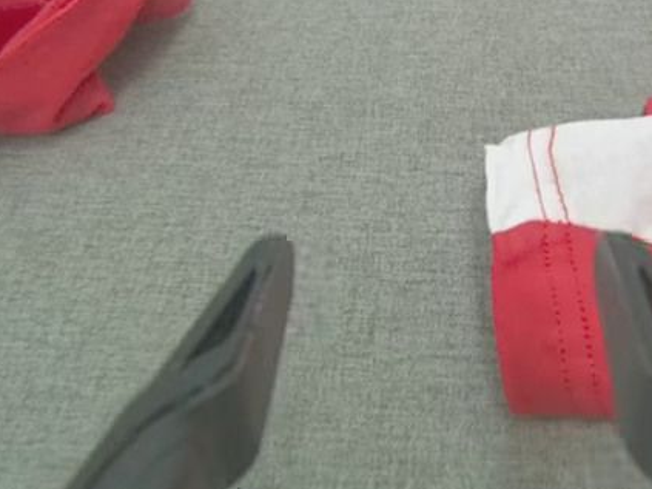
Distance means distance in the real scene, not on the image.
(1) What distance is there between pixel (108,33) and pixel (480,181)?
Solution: Roughly 12 centimetres.
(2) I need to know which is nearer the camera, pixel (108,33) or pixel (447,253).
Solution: Pixel (447,253) is closer to the camera.
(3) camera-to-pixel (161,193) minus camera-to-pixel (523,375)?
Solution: 6 centimetres behind.
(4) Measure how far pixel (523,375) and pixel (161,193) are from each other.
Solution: Looks like 11 centimetres.
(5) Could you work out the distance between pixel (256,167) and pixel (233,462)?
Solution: They're about 13 centimetres apart.
